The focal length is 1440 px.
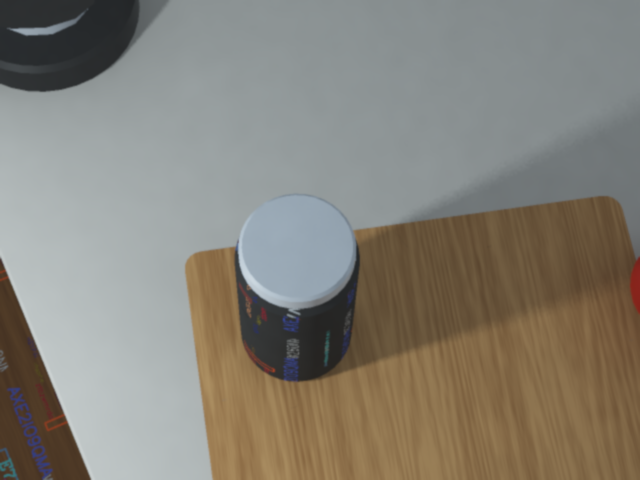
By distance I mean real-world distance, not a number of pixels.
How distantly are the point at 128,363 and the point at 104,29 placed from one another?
247mm

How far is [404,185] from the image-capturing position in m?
1.043

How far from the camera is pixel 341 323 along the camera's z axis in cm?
90.6

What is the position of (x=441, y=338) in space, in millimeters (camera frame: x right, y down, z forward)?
(84, 68, 996)

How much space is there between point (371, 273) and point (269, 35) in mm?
208

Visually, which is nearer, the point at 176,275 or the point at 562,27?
the point at 176,275

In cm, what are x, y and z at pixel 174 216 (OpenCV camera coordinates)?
(-10.4, -1.7, 103.0)

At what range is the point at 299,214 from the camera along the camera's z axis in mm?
865

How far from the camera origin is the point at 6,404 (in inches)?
64.23

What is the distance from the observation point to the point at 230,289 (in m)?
1.008

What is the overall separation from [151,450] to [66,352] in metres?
0.092

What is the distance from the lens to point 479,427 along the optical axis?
3.188 ft

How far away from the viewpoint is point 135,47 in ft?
3.557

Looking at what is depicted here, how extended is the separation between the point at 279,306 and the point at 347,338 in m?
0.110

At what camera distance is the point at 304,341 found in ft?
2.956

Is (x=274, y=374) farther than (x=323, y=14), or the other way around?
(x=323, y=14)

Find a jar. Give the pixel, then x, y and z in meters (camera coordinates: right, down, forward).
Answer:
(296, 286), at (-0.014, 0.027, 0.847)

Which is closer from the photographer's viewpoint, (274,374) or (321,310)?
(321,310)
